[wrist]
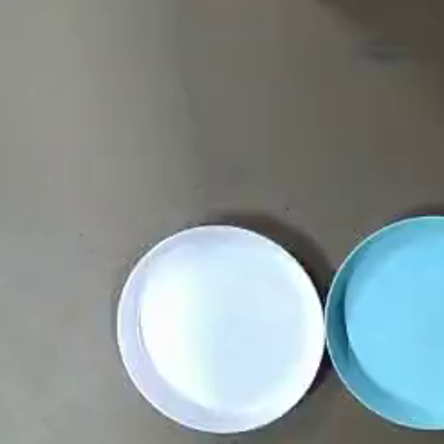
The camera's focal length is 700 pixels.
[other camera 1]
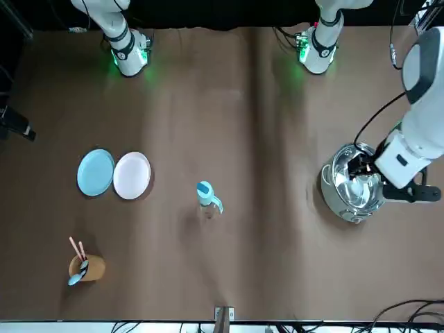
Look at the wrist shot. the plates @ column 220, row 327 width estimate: 184 millimetres
